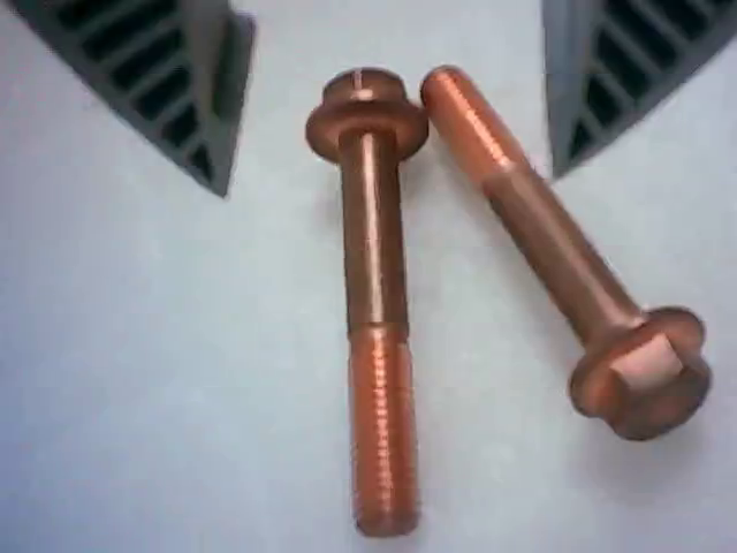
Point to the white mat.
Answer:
[139, 403]

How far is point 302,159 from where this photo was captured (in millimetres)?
167
